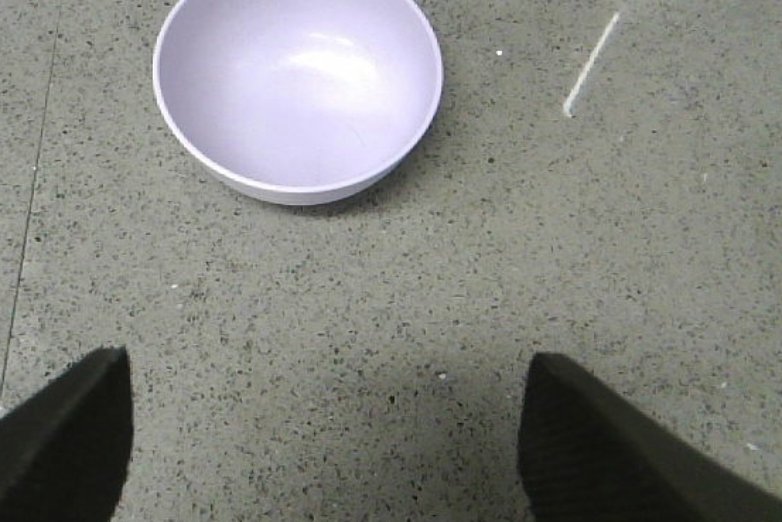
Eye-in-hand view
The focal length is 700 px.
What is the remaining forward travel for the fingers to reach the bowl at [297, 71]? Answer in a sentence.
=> The approach-axis offset between the TCP and the bowl at [297, 71] is 11.0 in.
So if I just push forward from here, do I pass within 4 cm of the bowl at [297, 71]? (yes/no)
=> yes
